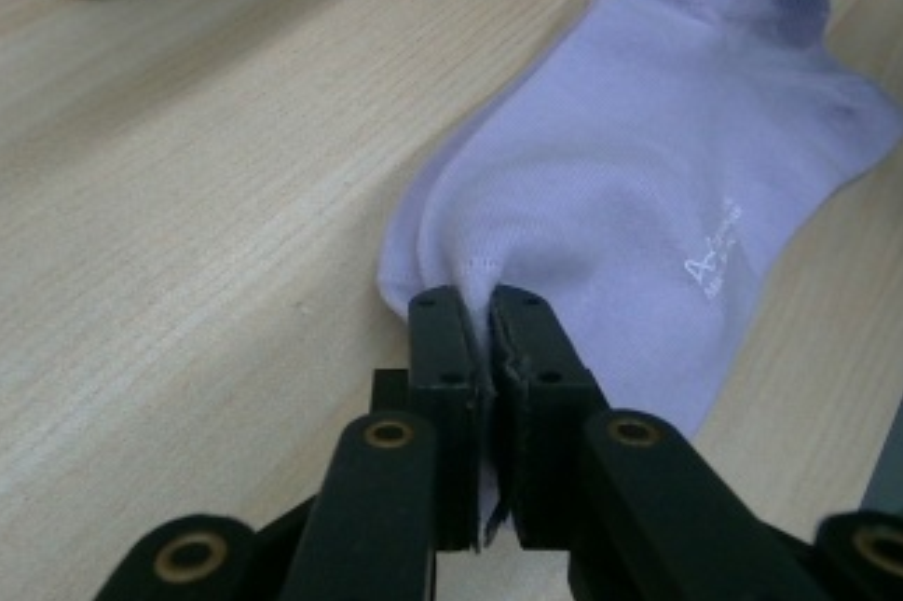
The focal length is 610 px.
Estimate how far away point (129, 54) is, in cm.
13.0
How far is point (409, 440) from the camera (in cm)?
6.9
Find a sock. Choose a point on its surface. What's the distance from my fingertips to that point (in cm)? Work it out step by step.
Where the fingertips would meet: at (476, 334), depth ~ 11.4 cm
Sock: at (619, 194), depth ~ 12.8 cm
Ahead = object depth - fingertip depth = 12.8 - 11.4 = 1.4 cm
Right of the fingertips ~ 3.1 cm
Down from the fingertips ~ -2.8 cm
Distance = sqrt(ahead**2 + right**2 + down**2) = sqrt(1.4**2 + 3.1**2 + (-2.8)**2) = 4.4 cm
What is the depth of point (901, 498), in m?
0.22
